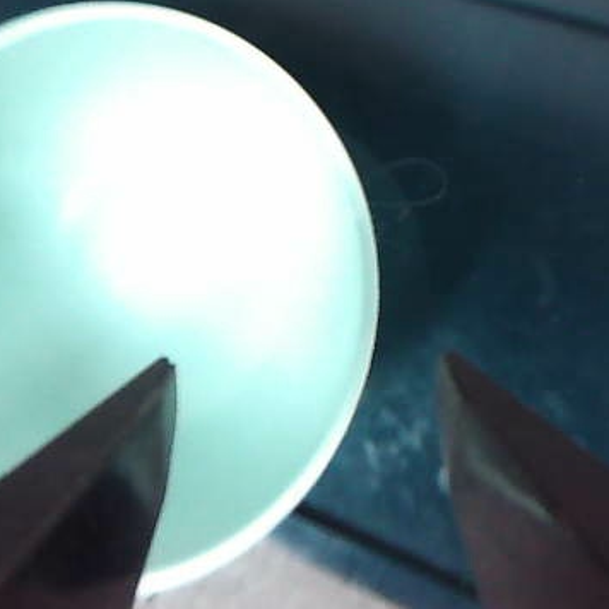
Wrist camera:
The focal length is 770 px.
<question>If the dark tray @ (599, 165) must leave the photo by the nearest side, which way does it travel, left or right?</question>
<answer>right</answer>
<question>Starting from the middle of the photo, should the arm slide left or right to avoid the dark tray @ (599, 165)?</question>
<answer>left</answer>
